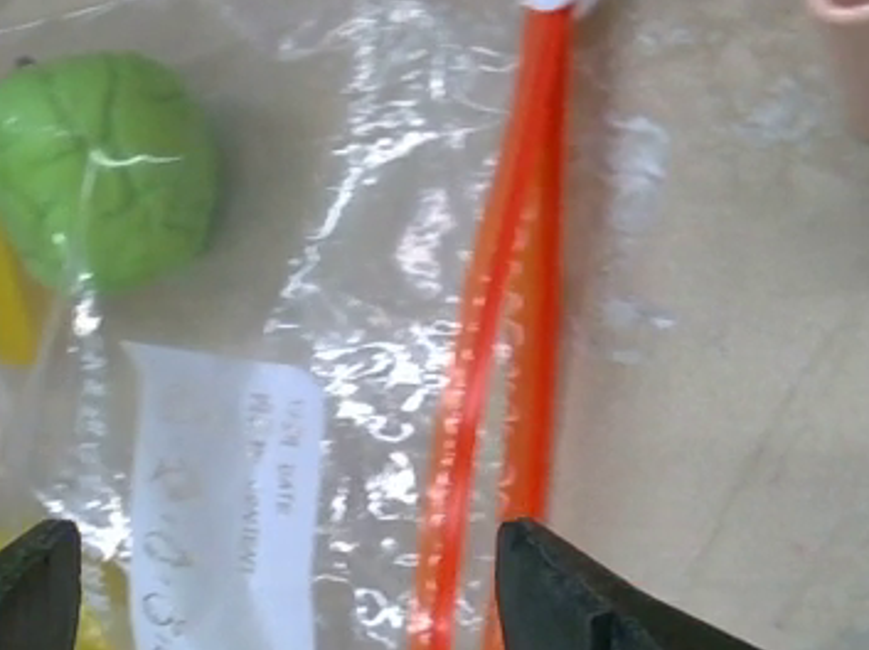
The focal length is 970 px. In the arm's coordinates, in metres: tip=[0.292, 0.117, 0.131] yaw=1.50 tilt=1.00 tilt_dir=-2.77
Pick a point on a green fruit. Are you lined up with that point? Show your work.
Green fruit: at (94, 158)
Spot straight below the gripper: (542, 488)
Error right in the image ~ -0.097 m
Error up in the image ~ 0.084 m
Image right, in the arm's axes = (cos(yaw), sin(yaw)) = (cos(1.50), sin(1.50)) = (0.071, 0.997)
Image up, in the arm's axes = (-sin(yaw), cos(yaw)) = (-0.997, 0.071)
Move = error right * image right + error up * image up = -0.097 * (0.071, 0.997) + 0.084 * (-0.997, 0.071) = (-0.091, -0.091) m
Target = tip + move = (0.292, 0.117) + (-0.091, -0.091) = (0.201, 0.026) m
Distance to move = sqrt((-0.091)**2 + (-0.091)**2) = 0.129 m
Lined up (within 0.02 m)? 0.129 >= 0.02, so no
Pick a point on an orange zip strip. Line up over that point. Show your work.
Orange zip strip: at (520, 227)
Spot straight below the gripper: (542, 488)
Error right in the image ~ 0.002 m
Error up in the image ~ 0.062 m
Image right, in the arm's axes = (cos(yaw), sin(yaw)) = (cos(1.50), sin(1.50)) = (0.071, 0.997)
Image up, in the arm's axes = (-sin(yaw), cos(yaw)) = (-0.997, 0.071)
Move = error right * image right + error up * image up = 0.002 * (0.071, 0.997) + 0.062 * (-0.997, 0.071) = (-0.062, 0.006) m
Target = tip + move = (0.292, 0.117) + (-0.062, 0.006) = (0.230, 0.123) m
Distance to move = sqrt((-0.062)**2 + 0.006**2) = 0.062 m
Already lined up (within 0.02 m)? 0.062 >= 0.02, so no
